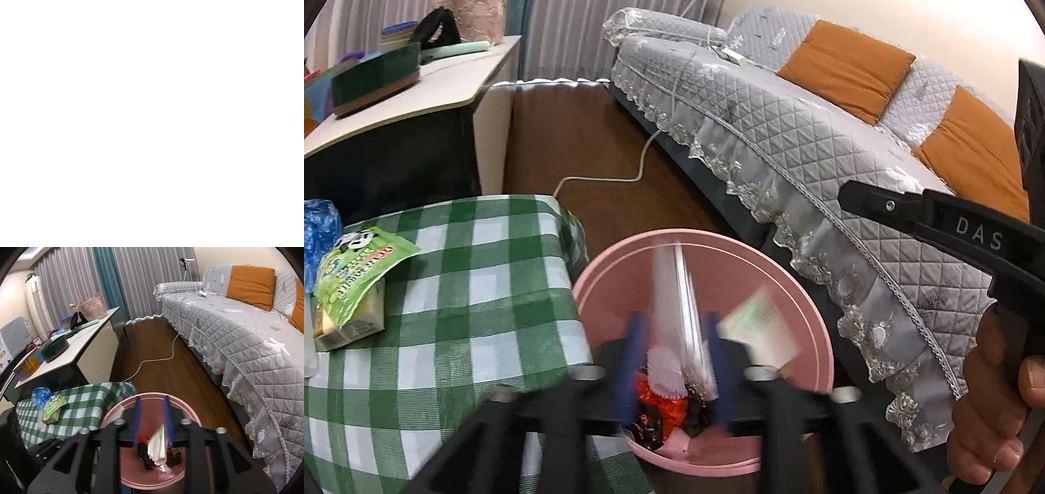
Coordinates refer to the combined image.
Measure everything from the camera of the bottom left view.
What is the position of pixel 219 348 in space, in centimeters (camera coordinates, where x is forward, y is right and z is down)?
(42.0, 28.1, -9.6)

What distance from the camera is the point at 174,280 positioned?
158.1 cm

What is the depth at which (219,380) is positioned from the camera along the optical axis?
521mm

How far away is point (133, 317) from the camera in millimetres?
1999

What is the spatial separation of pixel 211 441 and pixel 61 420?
37.3 centimetres

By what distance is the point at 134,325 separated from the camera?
5.887ft

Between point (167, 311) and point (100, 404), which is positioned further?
point (167, 311)

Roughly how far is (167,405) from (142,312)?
7.160 feet

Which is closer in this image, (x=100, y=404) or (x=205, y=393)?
(x=100, y=404)

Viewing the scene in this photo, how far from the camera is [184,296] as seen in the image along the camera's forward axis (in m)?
0.882

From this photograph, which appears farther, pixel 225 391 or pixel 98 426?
pixel 225 391

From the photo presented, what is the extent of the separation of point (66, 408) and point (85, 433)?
32.1 centimetres

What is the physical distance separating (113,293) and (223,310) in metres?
1.860

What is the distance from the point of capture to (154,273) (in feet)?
4.877

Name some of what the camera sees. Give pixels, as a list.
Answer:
- crumpled white paper cup [157, 446]

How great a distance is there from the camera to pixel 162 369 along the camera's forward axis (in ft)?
2.679

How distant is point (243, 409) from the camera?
1.080ft

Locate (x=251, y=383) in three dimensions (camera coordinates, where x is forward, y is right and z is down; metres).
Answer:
(0.264, 0.309, 0.035)
